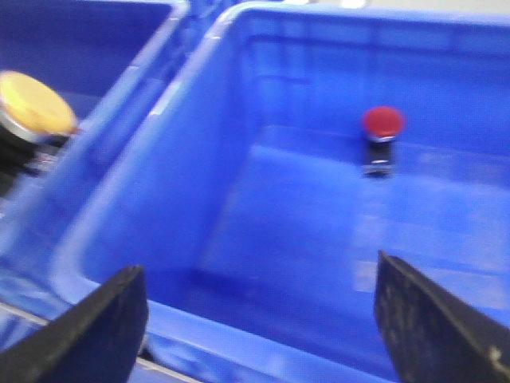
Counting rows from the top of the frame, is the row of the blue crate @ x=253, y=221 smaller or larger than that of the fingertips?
Smaller.
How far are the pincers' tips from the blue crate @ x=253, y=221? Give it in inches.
Around 12.4 inches.
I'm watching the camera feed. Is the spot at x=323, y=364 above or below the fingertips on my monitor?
Below.
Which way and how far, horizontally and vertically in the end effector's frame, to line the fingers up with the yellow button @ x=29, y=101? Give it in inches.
4.6 inches to the left, then 1.5 inches up.
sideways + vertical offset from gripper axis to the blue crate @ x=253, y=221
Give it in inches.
0.2 inches to the left, then 4.7 inches down.
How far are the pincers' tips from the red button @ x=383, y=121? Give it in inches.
Around 12.3 inches.
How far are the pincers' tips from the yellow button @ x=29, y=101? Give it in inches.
Around 6.2 inches.
